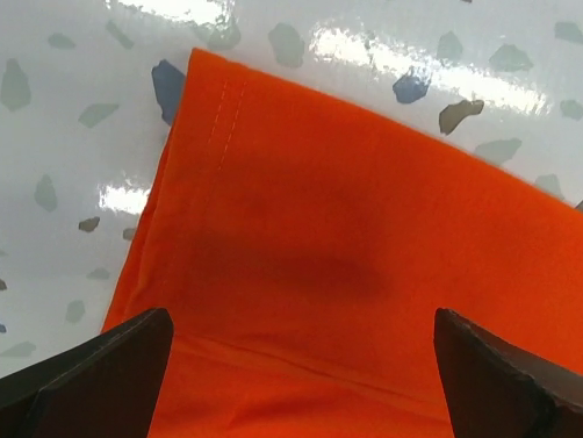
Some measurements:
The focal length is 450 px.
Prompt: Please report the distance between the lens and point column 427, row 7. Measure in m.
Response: 0.163 metres

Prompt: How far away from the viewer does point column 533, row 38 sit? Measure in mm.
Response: 167 millimetres

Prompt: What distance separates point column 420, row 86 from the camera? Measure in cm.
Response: 17.1 centimetres

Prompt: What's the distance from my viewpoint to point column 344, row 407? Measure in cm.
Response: 20.3 centimetres

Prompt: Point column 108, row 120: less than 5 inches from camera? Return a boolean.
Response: false

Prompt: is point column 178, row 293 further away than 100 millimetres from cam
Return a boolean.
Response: true

